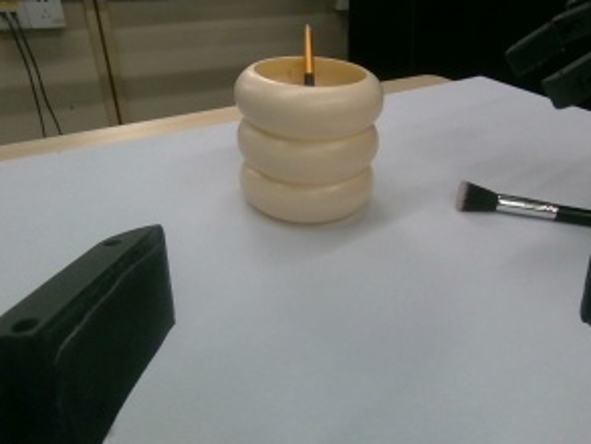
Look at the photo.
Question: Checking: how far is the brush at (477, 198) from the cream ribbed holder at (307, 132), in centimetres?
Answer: about 15.0 centimetres

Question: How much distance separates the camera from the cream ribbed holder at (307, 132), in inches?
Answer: about 10.7 inches

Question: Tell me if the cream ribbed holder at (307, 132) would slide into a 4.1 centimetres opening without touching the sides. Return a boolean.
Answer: false

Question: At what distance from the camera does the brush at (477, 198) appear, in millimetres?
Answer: about 340 millimetres

